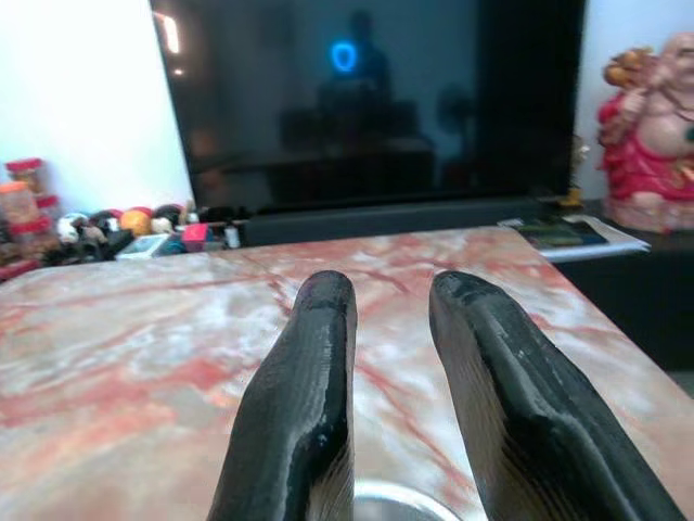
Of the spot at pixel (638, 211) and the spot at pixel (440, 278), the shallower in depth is the spot at pixel (440, 278).
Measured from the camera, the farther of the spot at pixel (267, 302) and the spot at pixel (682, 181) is the spot at pixel (682, 181).
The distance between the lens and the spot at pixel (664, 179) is 108 cm.
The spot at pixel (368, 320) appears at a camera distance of 50 cm.
